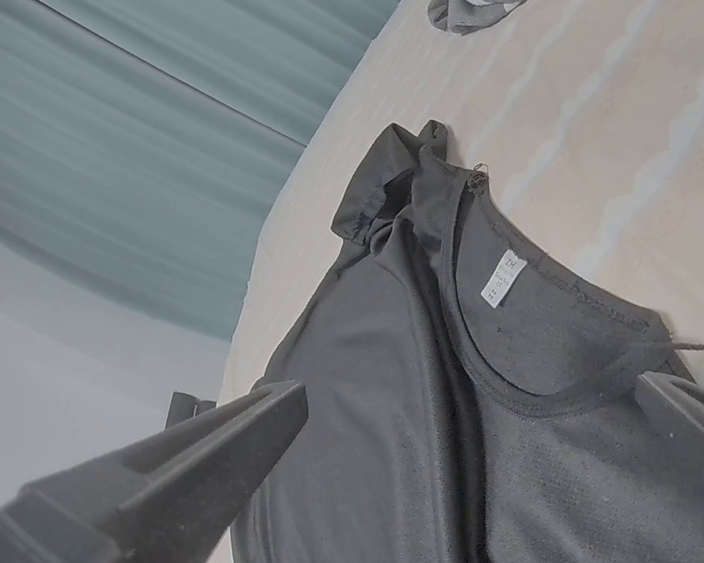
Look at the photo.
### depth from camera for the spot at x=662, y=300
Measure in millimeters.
Approx. 106 mm.

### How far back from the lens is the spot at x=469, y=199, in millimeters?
Approx. 241 mm.

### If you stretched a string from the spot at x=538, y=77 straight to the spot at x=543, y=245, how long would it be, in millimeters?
Approx. 139 mm.

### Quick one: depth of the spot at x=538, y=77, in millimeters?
Approx. 210 mm.

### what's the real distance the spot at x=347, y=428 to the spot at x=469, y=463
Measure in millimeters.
Approx. 153 mm.

